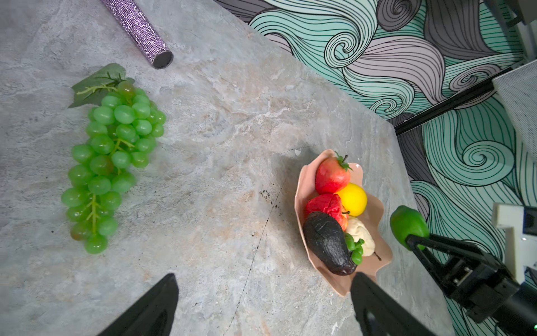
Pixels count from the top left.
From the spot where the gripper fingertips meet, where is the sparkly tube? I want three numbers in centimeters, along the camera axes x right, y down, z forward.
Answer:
(-20.2, -27.3, 18.2)
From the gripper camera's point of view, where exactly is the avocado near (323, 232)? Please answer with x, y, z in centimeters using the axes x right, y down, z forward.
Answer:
(8.4, 8.1, 26.9)
